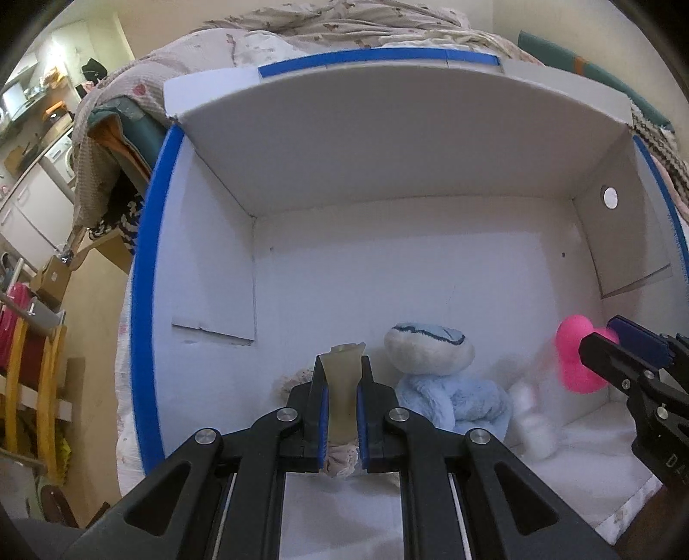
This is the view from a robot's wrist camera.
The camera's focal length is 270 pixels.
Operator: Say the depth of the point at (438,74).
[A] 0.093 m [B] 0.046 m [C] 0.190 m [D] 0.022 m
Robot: A
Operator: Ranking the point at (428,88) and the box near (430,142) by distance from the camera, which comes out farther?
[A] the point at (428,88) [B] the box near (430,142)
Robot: B
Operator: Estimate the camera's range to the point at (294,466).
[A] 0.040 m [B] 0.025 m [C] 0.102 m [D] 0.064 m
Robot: D
